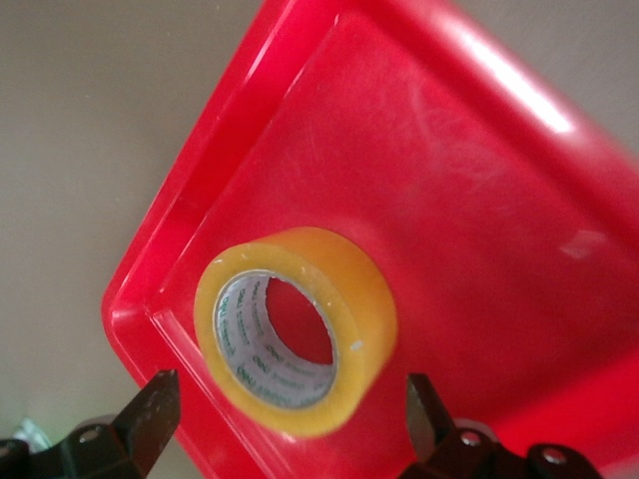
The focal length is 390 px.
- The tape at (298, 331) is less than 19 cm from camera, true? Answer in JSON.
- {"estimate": false}
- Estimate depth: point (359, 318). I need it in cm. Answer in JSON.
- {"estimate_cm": 19.2}
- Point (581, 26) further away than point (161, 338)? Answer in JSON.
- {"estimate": false}
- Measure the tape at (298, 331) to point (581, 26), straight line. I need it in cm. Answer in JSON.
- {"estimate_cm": 22.9}
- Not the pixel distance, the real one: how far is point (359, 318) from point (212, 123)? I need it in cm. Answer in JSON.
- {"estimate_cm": 14.0}
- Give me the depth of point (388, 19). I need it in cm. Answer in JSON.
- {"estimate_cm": 19.3}
